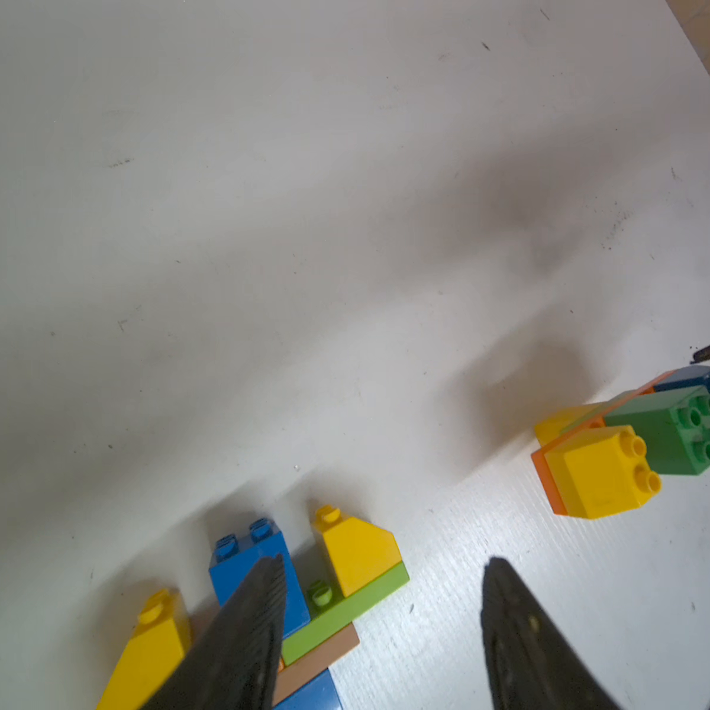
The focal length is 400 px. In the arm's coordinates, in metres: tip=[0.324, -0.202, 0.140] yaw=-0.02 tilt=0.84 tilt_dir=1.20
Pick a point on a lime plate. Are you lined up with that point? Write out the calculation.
Lime plate: pixel (354, 604)
Going straight down, the gripper lands at: (299, 530)
Error right in the image ≈ 0.022 m
Error up in the image ≈ -0.027 m
Image right, in the arm's axes = (cos(yaw), sin(yaw)) = (cos(-0.02), sin(-0.02)) = (1.000, -0.020)
Image up, in the arm's axes = (-sin(yaw), cos(yaw)) = (0.020, 1.000)
Move = error right × image right + error up × image up = 0.022 × (1.000, -0.020) + (-0.027) × (0.020, 1.000) = (0.021, -0.027) m
New position = tip + move = (0.324, -0.202) + (0.021, -0.027) = (0.345, -0.229) m
Distance to move = √(0.021² + (-0.027)²) = 0.034 m
Lined up (within 0.02 m)? 0.034 ≥ 0.02, so no
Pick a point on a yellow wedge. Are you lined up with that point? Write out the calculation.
Yellow wedge: pixel (357, 553)
Going straight down, the gripper lands at: (299, 530)
Error right in the image ≈ 0.022 m
Error up in the image ≈ -0.008 m
Image right, in the arm's axes = (cos(yaw), sin(yaw)) = (cos(-0.02), sin(-0.02)) = (1.000, -0.020)
Image up, in the arm's axes = (-sin(yaw), cos(yaw)) = (0.020, 1.000)
Move = error right × image right + error up × image up = 0.022 × (1.000, -0.020) + (-0.008) × (0.020, 1.000) = (0.022, -0.008) m
New position = tip + move = (0.324, -0.202) + (0.022, -0.008) = (0.346, -0.210) m
Distance to move = √(0.022² + (-0.008)²) = 0.023 m
Lined up (within 0.02 m)? 0.023 ≥ 0.02, so no
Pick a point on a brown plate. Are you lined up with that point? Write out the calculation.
Brown plate: pixel (322, 654)
Going straight down, the gripper lands at: (299, 530)
Error right in the image ≈ 0.009 m
Error up in the image ≈ -0.044 m
Image right, in the arm's axes = (cos(yaw), sin(yaw)) = (cos(-0.02), sin(-0.02)) = (1.000, -0.020)
Image up, in the arm's axes = (-sin(yaw), cos(yaw)) = (0.020, 1.000)
Move = error right × image right + error up × image up = 0.009 × (1.000, -0.020) + (-0.044) × (0.020, 1.000) = (0.008, -0.044) m
New position = tip + move = (0.324, -0.202) + (0.008, -0.044) = (0.332, -0.246) m
Distance to move = √(0.008² + (-0.044)²) = 0.045 m
Lined up (within 0.02 m)? 0.045 ≥ 0.02, so no
